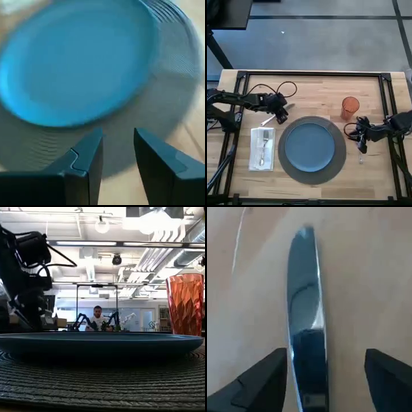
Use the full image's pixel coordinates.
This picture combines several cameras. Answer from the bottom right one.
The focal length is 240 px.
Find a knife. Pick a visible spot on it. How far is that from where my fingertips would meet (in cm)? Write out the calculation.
Where the fingertips would meet: pixel (325, 360), depth ~ 11.0 cm
Knife: pixel (308, 342), depth ~ 12.7 cm
Ahead = object depth - fingertip depth = 12.7 - 11.0 = 1.7 cm
Right of the fingertips ~ -0.7 cm
Down from the fingertips ~ -0.7 cm
Straight-line distance = sqrt(ahead**2 + right**2 + down**2) = sqrt(1.7**2 + (-0.7)**2 + (-0.7)**2) = 2.0 cm
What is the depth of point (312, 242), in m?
0.14
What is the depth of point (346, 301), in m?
0.14
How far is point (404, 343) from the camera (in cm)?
13.9
